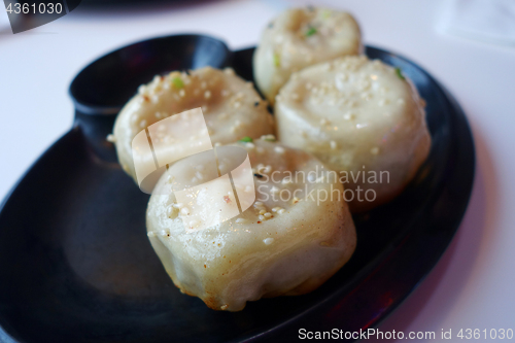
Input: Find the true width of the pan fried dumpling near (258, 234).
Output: 0.054 metres
